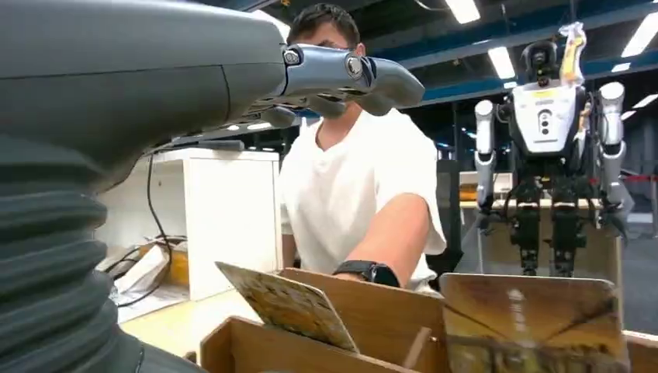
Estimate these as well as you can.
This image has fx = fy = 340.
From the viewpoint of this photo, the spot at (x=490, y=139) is 1860 millimeters away.
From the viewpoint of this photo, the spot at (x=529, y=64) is 1780 millimeters away.
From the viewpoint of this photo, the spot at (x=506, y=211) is 1905 millimeters away.
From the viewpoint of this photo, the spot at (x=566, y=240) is 1783 millimeters away.
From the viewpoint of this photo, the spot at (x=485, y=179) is 1874 millimeters away.
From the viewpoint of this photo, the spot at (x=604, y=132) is 1545 millimeters away.
